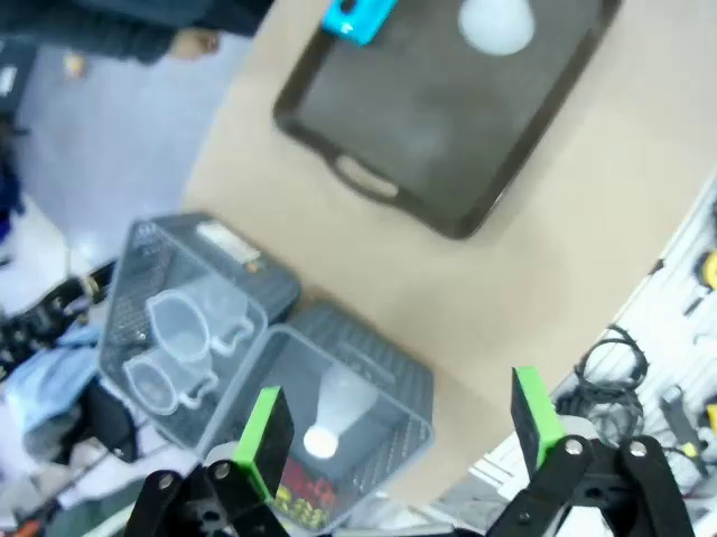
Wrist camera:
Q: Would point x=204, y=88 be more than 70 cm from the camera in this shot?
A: yes
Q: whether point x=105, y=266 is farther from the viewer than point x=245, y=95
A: yes
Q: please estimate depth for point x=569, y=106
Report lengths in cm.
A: The depth of point x=569, y=106 is 40.3 cm.
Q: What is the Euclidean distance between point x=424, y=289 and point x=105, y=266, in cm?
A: A straight line from point x=424, y=289 to point x=105, y=266 would be 134.3 cm long.
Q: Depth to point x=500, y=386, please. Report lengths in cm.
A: Point x=500, y=386 is at a depth of 52.5 cm.
